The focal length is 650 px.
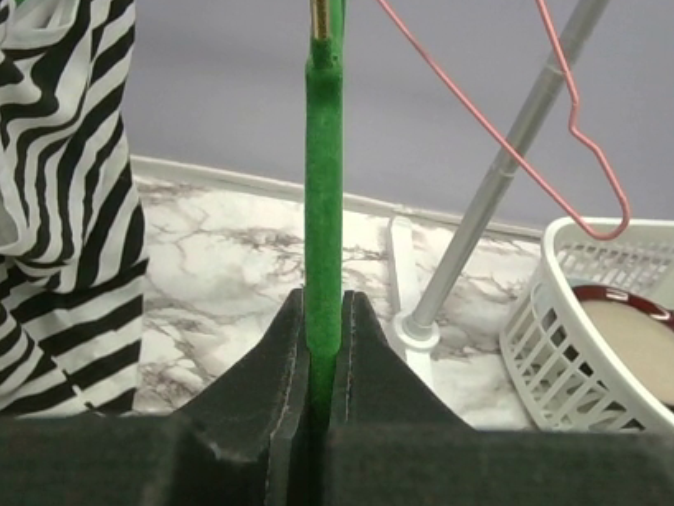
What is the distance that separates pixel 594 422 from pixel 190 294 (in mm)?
428

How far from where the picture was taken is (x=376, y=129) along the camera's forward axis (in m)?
0.83

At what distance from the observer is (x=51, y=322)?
568 millimetres

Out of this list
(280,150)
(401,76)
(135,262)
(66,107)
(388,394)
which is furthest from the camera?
(280,150)

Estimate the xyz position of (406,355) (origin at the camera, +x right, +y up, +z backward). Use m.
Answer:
(0.075, -0.109, -0.699)

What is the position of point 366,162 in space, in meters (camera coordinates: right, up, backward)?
(0.040, 0.122, -0.865)

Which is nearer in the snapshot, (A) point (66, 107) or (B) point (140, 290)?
(A) point (66, 107)

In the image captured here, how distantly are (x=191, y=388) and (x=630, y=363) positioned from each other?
465 millimetres

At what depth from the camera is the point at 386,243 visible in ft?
2.76

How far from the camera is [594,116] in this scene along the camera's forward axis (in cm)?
84.4

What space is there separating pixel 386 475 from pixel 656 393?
0.73 metres

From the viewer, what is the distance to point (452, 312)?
792mm

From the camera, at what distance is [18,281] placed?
1.761 feet

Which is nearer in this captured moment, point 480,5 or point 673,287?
point 480,5

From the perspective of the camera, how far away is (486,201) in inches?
22.88

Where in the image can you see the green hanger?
(323, 150)

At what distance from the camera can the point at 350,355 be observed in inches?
4.01

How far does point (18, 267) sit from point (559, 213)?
744 mm
